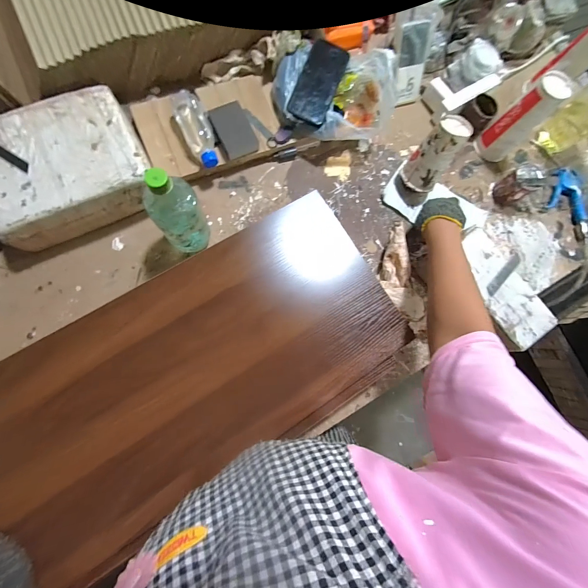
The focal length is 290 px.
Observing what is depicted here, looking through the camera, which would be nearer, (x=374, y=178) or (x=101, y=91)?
(x=101, y=91)

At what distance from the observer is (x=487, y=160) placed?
0.698 m

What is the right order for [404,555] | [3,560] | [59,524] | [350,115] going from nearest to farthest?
1. [404,555]
2. [3,560]
3. [59,524]
4. [350,115]

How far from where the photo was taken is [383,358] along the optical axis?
484mm

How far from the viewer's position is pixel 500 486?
20.7 cm

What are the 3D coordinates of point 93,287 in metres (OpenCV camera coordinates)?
(-0.374, -0.013, 0.534)

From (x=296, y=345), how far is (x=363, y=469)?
0.232m

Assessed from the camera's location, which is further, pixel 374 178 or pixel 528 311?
pixel 374 178

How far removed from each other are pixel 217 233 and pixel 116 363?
0.971 ft

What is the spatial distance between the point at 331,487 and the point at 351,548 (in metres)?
0.047

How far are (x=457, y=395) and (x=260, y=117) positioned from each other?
0.618 m

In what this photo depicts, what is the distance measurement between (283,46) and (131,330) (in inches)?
23.79

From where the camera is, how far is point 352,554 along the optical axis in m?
0.191

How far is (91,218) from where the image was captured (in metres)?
0.504

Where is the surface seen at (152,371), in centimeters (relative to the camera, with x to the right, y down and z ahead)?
(-22.4, 12.2, 45.1)

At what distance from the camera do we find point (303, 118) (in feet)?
1.880

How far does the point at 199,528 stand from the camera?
249 millimetres

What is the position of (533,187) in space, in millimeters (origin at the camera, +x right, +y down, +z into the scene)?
(513, -228, 613)

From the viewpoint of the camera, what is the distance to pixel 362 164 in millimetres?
657

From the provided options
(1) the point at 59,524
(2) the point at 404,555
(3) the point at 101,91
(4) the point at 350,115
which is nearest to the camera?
(2) the point at 404,555

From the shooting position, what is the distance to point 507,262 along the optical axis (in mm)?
527

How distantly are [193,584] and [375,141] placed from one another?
2.564ft
